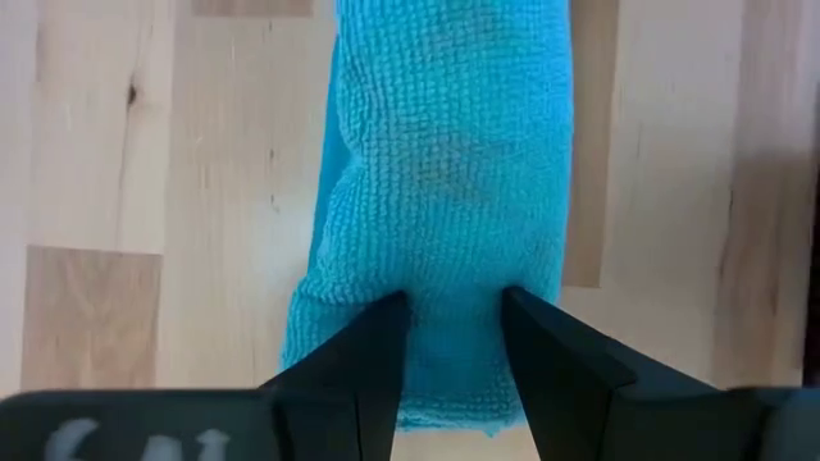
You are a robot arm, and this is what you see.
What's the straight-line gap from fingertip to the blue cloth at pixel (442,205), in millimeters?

The blue cloth at pixel (442,205) is 28mm away.

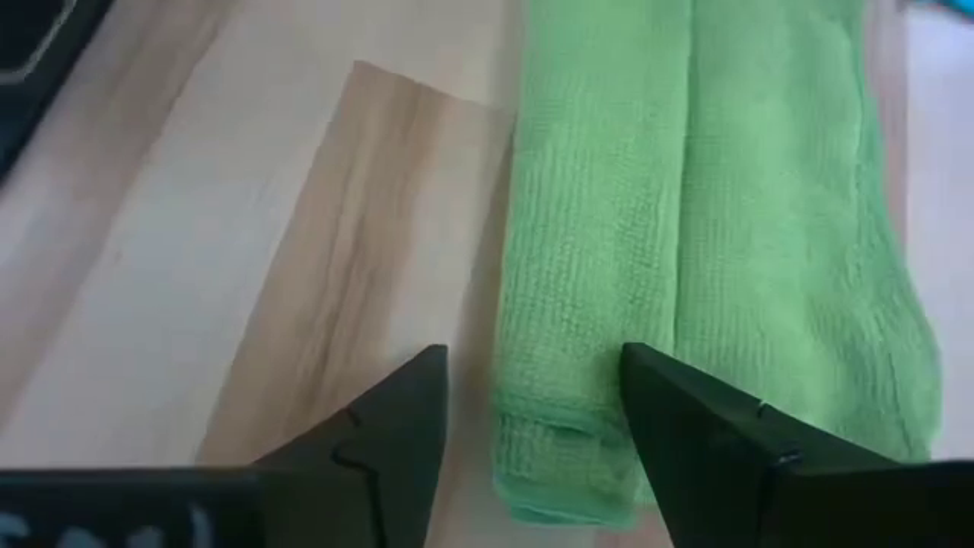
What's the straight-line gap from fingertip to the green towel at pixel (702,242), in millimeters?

The green towel at pixel (702,242) is 53mm away.

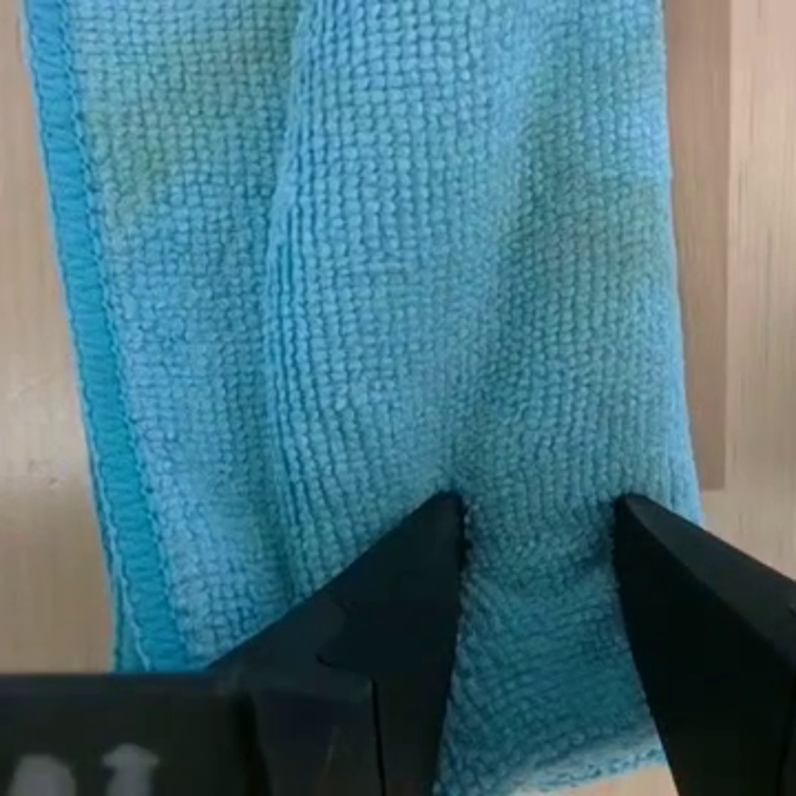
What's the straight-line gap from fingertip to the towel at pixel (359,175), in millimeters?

The towel at pixel (359,175) is 57mm away.

